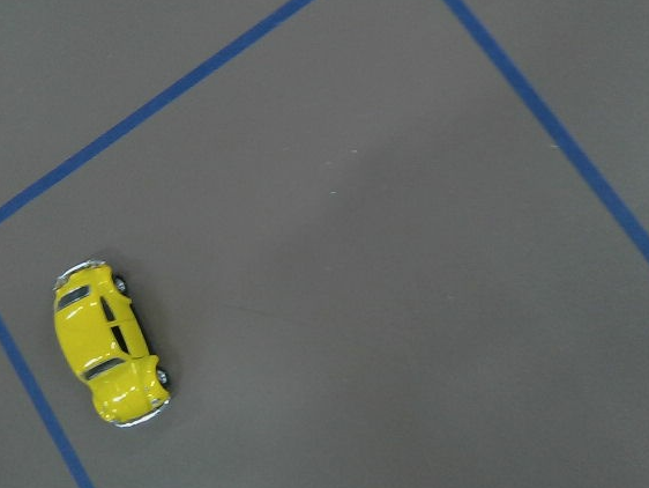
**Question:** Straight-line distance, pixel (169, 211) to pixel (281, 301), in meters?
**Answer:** 0.101

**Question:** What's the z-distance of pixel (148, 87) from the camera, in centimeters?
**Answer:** 37.8

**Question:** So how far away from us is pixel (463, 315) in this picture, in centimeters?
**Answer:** 33.8

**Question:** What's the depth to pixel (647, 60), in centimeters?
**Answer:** 33.6

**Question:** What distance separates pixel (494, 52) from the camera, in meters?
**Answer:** 0.348

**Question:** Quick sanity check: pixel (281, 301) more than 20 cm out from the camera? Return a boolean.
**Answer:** true

